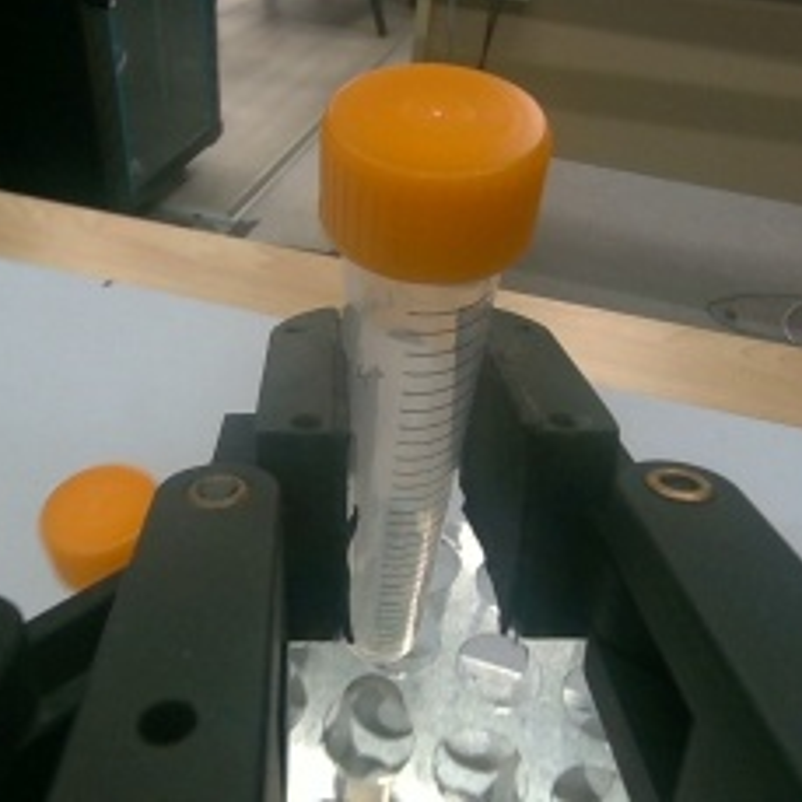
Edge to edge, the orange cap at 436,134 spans 1.7 cm.
